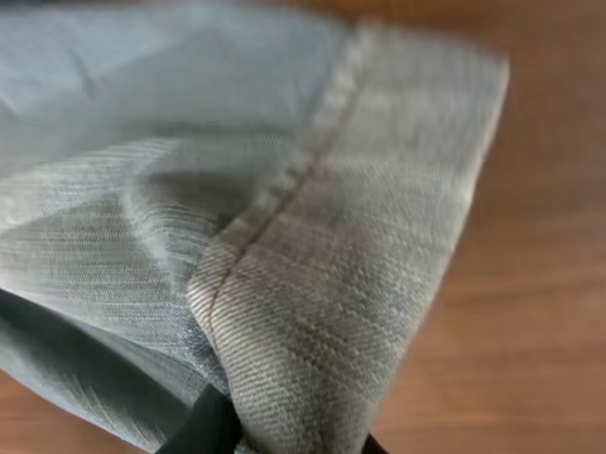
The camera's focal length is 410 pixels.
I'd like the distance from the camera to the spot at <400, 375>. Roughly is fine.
23 cm
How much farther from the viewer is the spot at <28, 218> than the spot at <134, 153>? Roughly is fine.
4 cm
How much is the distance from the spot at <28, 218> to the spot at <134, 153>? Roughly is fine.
11 cm
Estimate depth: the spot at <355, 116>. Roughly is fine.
19 cm
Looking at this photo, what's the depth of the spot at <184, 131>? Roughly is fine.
23 cm
